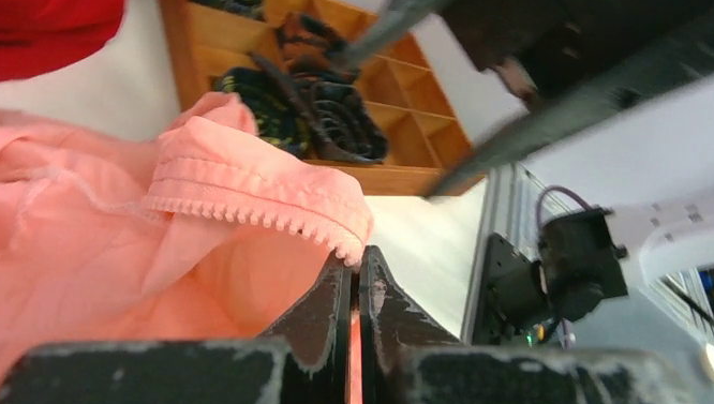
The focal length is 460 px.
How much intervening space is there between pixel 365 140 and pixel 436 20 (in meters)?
0.306

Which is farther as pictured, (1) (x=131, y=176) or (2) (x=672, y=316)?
(2) (x=672, y=316)

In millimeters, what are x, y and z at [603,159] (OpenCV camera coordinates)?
(381, -67, 709)

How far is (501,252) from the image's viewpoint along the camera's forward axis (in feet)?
1.861

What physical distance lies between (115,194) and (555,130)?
210 mm

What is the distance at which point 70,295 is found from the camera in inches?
8.20

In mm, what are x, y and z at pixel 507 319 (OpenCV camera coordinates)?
(161, 126, 494)

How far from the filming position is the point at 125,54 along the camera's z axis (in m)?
0.406

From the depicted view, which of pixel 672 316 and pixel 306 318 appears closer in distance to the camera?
pixel 306 318

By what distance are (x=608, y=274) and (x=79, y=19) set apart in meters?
0.467

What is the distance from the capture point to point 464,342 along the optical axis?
46.4cm

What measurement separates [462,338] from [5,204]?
39.1cm

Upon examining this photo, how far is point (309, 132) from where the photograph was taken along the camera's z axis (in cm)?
40.0

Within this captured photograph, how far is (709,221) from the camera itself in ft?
1.233

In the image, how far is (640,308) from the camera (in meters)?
0.735

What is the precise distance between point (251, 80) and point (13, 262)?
0.241 meters

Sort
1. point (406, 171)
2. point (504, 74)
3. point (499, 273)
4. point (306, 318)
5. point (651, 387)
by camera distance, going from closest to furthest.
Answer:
point (651, 387) → point (306, 318) → point (504, 74) → point (406, 171) → point (499, 273)

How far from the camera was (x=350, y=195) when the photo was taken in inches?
5.10

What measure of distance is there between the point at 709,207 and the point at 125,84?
502mm

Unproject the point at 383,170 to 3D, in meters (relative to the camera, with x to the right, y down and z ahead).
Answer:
(0.026, -0.030, 0.454)

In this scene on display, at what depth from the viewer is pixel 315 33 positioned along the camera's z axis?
1.576ft

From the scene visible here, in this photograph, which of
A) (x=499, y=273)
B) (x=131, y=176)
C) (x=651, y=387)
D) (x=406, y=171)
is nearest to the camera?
(x=651, y=387)

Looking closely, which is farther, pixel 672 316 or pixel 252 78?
pixel 672 316
